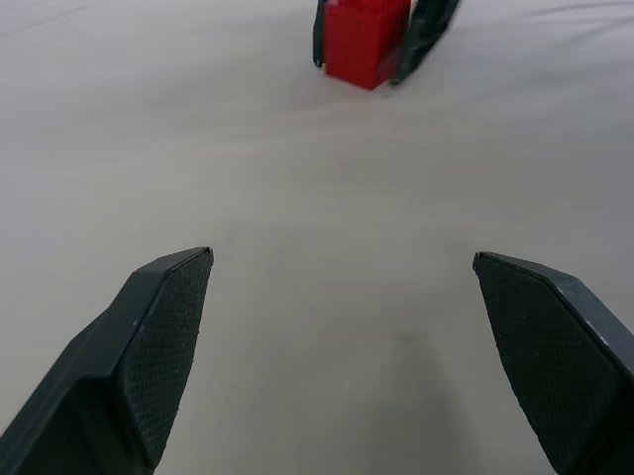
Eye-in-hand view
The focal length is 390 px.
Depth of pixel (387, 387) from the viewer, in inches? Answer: 3.9 inches
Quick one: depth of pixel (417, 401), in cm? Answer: 9.5 centimeters
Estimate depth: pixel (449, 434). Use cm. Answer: 8.6 centimeters
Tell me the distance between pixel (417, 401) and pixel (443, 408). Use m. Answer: 0.006 meters
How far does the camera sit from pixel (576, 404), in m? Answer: 0.063 meters
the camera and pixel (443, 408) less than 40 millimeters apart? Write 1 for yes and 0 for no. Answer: 0
